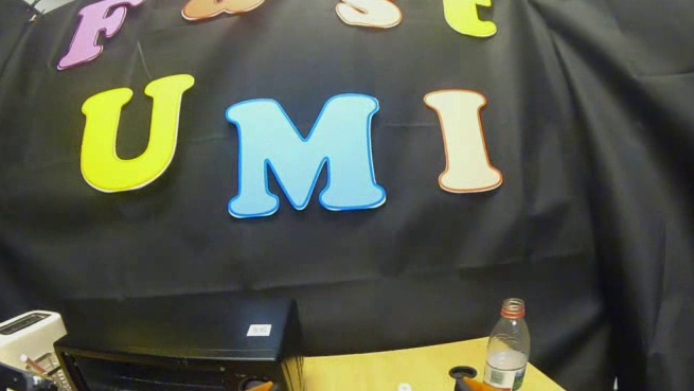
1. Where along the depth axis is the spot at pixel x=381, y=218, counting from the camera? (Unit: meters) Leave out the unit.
0.701
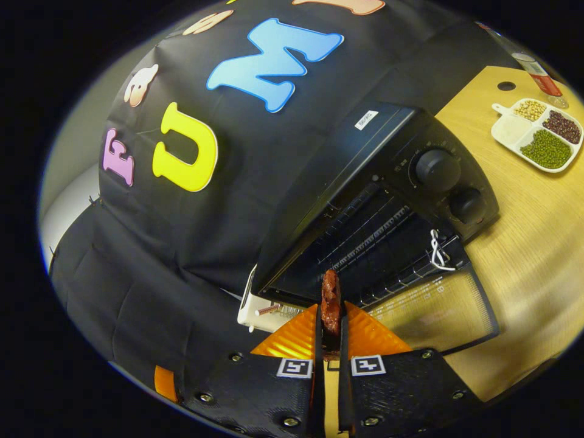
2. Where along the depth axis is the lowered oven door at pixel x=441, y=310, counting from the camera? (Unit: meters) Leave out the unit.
0.146
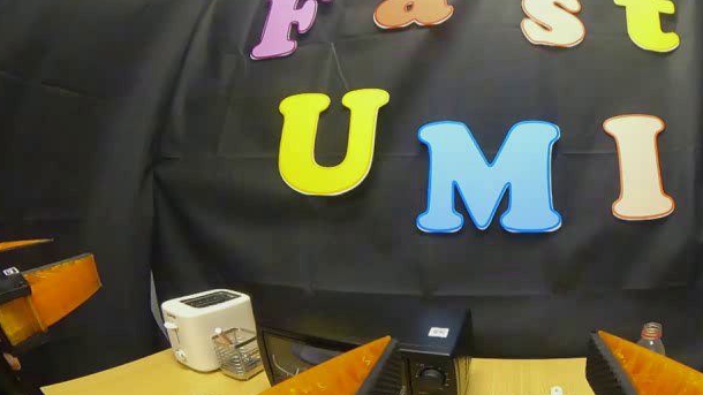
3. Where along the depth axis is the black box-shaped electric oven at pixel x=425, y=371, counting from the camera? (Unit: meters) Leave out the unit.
0.461
